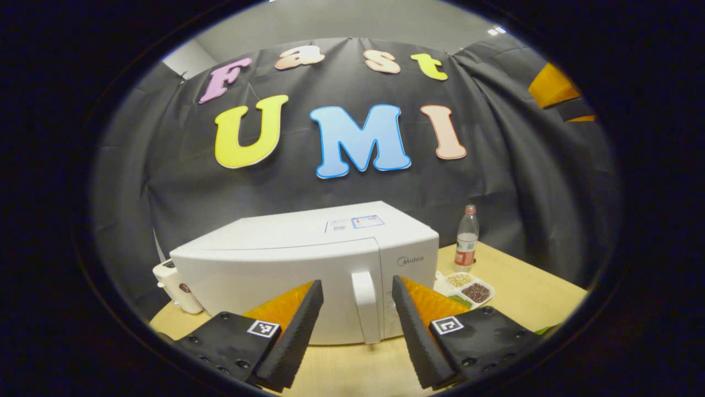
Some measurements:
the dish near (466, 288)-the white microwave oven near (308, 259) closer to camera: the white microwave oven
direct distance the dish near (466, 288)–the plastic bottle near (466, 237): 15.7 cm
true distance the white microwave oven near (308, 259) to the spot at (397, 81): 86.2 cm
